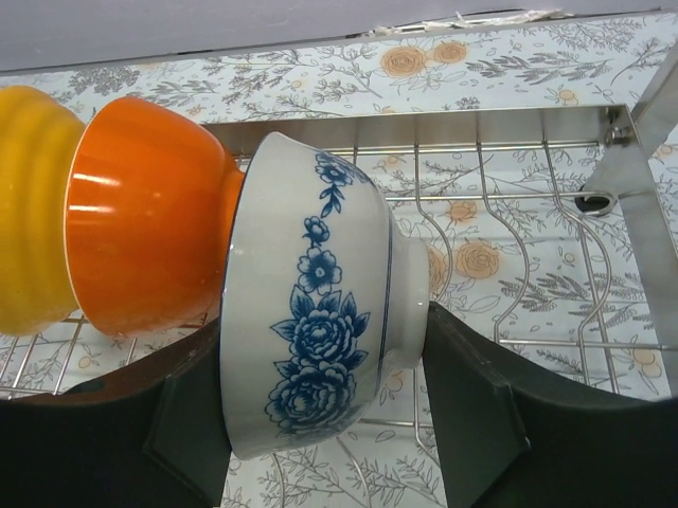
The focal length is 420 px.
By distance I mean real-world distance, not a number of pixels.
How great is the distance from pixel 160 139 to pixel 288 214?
94mm

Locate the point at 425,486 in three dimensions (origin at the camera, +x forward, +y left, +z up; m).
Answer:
(0.216, -0.045, -0.119)

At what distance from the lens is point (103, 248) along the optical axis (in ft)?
0.52

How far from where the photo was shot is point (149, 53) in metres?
0.45

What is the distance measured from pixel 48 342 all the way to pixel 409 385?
0.25m

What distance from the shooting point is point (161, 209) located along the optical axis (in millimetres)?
170

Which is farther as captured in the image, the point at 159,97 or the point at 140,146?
the point at 159,97

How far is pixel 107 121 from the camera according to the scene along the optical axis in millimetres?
163

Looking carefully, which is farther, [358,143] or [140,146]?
[358,143]

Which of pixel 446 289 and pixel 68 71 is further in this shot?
pixel 68 71

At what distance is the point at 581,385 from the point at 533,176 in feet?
0.80

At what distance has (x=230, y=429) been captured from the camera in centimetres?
11.3

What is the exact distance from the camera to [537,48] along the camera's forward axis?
34.5cm

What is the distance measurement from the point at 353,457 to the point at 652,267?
7.00 inches

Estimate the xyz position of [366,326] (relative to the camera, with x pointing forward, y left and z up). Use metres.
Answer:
(0.112, -0.007, -0.018)

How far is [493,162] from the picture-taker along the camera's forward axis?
0.30 meters

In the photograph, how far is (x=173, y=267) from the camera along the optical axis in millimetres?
173

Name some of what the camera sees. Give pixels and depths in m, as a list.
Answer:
- orange bowl (148, 212): 0.167 m
